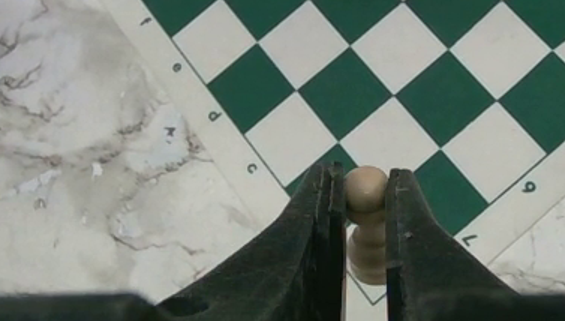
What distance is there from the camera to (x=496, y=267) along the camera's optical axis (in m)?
0.301

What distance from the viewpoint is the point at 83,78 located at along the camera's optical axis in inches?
15.57

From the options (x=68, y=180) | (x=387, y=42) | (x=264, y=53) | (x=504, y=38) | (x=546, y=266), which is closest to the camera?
(x=546, y=266)

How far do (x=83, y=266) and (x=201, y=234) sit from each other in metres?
0.068

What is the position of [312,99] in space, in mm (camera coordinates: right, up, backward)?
(17, 32, -345)

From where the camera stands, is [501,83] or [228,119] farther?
[228,119]

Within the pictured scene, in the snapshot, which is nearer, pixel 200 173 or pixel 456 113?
pixel 456 113

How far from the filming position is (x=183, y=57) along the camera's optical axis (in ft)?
1.229

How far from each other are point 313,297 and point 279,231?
1.9 centimetres

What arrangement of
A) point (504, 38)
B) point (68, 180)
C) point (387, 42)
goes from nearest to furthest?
point (504, 38) → point (387, 42) → point (68, 180)

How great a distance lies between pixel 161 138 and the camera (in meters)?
0.372

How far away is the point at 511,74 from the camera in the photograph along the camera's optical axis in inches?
12.26

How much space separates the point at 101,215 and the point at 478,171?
0.668ft

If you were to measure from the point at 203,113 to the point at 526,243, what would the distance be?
18.3 centimetres

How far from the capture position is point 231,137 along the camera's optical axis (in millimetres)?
357

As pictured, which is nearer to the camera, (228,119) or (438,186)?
(438,186)

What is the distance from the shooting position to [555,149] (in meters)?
0.299

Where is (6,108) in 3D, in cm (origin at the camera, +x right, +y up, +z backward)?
(-15.8, 3.1, -40.8)

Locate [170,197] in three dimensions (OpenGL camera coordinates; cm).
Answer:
(-5.8, -1.9, -36.4)

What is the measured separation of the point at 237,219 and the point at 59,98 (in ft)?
0.438

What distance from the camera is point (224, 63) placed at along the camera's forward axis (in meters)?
0.366

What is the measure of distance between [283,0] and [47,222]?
0.178m

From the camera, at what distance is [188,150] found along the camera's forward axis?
36.6cm
